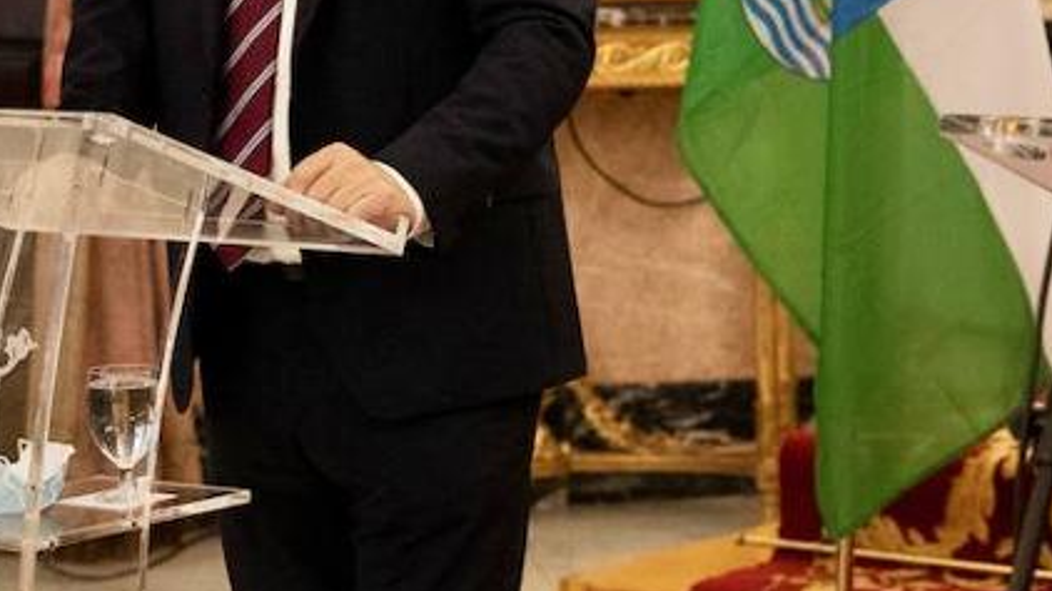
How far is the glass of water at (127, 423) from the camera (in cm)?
264.3
